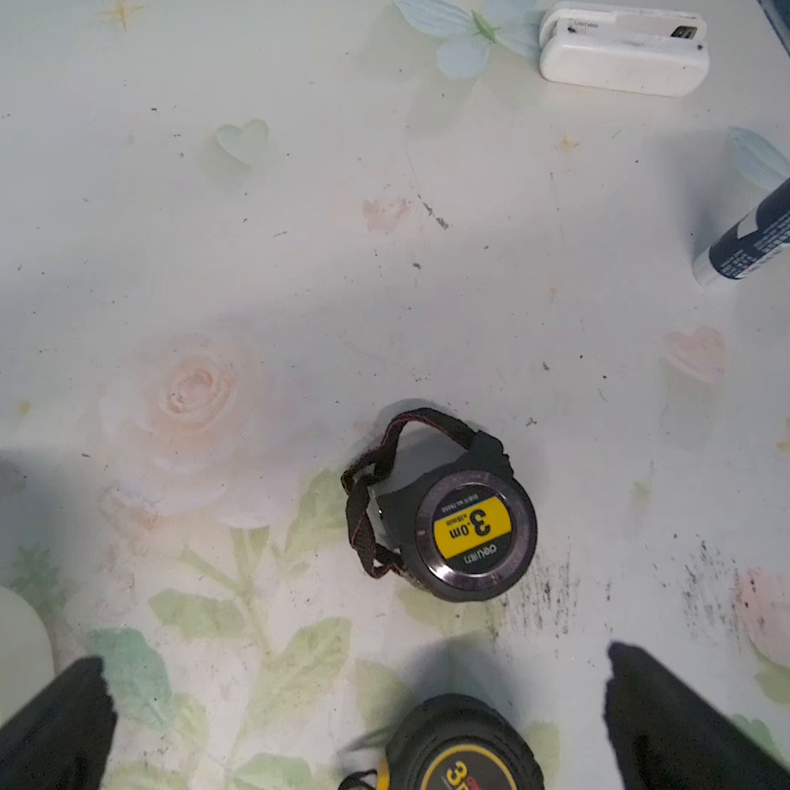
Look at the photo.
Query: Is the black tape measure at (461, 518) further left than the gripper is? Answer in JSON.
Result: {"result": false}
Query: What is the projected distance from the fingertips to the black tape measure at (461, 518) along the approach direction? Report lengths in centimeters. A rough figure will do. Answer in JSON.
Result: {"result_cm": 11}
